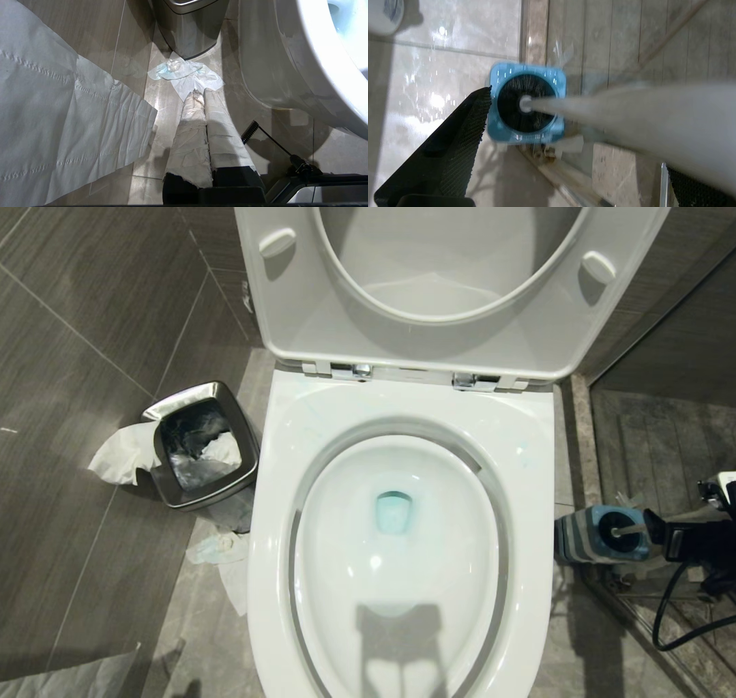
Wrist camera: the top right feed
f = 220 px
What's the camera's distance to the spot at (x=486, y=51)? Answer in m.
Roughly 0.435 m from the viewpoint.
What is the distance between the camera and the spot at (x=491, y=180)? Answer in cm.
I'd say 43.5 cm.
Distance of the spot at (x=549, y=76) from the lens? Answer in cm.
29.5 cm or so.
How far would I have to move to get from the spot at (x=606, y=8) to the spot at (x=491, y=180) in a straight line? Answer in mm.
Around 456 mm.
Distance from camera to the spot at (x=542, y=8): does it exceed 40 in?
No
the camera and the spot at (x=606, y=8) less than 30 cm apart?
No
